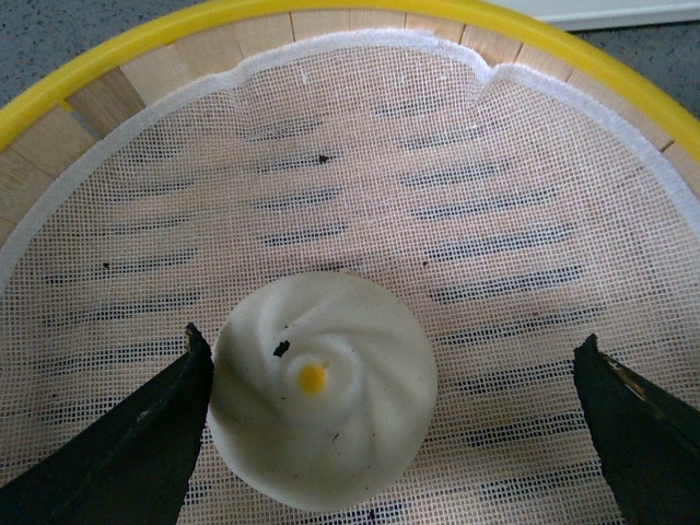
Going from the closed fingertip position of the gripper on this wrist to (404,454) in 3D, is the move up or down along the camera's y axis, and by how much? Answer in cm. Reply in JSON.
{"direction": "down", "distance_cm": 2.0}

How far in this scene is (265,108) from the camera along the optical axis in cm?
14.8

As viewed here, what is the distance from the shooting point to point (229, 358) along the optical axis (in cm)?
9.8

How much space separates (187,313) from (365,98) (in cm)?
9.1

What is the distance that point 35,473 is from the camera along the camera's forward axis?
0.06m

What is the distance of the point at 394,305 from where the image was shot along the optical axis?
107 millimetres

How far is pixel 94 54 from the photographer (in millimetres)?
118

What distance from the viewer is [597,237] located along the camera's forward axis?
13.3 cm

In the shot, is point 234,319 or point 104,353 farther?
point 104,353

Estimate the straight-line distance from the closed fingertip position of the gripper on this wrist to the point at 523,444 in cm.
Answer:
4.9

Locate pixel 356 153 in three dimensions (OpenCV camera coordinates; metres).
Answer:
(0.002, -0.039, 0.147)

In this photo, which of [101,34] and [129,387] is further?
[101,34]

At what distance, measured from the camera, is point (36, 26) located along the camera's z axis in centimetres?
20.7

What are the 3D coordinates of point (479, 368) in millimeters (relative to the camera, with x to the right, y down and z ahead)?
(37, 28, 124)

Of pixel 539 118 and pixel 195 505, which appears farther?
pixel 539 118

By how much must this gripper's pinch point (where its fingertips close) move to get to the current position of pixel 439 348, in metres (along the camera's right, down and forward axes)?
(0.017, 0.002, 0.025)

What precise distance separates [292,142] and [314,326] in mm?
77

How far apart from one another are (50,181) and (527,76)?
0.476ft

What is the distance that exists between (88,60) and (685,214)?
0.546ft

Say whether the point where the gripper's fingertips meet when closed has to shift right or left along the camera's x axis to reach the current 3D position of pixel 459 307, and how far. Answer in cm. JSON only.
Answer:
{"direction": "right", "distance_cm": 2.5}

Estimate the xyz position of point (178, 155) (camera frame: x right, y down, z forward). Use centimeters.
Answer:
(-5.7, -3.8, 14.5)

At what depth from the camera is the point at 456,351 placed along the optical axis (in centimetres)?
12.6

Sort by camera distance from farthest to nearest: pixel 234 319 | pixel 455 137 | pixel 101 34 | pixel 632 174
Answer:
pixel 101 34 → pixel 455 137 → pixel 632 174 → pixel 234 319

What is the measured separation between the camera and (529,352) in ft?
0.41

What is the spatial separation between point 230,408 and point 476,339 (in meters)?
0.07

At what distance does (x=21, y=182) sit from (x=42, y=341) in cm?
4.6

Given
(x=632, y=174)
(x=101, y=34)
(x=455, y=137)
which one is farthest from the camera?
(x=101, y=34)
